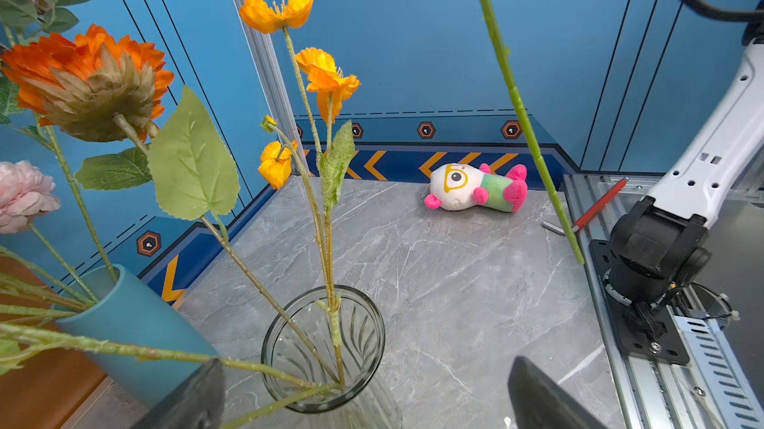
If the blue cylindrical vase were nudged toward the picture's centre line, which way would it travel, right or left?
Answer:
right
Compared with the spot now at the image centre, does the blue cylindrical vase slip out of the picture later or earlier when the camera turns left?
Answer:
later
